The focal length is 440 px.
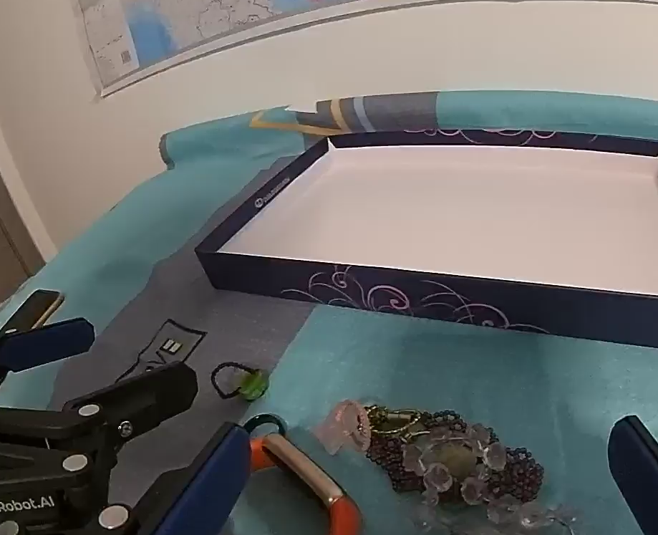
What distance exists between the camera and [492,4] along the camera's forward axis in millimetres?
329

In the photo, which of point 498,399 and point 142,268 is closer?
point 498,399

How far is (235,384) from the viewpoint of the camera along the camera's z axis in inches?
8.71

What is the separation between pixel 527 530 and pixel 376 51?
435mm

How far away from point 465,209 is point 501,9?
0.21m

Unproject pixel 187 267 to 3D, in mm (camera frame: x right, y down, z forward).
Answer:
(-113, -1, 337)

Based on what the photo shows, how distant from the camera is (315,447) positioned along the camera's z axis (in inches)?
6.91

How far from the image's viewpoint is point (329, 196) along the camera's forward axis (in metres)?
0.36

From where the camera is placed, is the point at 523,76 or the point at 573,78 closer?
the point at 573,78

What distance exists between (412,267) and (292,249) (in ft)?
0.30

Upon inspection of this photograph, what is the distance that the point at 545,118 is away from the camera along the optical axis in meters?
0.34

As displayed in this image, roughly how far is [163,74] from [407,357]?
58.9cm

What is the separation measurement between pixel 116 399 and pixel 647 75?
0.43 m

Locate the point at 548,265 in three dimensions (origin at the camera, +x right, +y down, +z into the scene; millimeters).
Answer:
(120, -2, 220)

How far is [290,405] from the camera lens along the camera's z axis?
0.654ft

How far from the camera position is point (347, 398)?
0.629ft

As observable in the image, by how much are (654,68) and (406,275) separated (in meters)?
0.31

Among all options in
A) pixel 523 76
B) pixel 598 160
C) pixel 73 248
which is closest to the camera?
pixel 598 160

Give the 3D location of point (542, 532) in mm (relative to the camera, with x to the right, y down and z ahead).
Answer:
(68, 90, 115)

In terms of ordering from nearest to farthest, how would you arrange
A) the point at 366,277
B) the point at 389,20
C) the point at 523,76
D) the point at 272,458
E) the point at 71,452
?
the point at 71,452 → the point at 272,458 → the point at 366,277 → the point at 523,76 → the point at 389,20

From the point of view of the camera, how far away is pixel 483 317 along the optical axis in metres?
0.20

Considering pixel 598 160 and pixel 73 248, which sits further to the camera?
pixel 73 248

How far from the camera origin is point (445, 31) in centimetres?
36.9
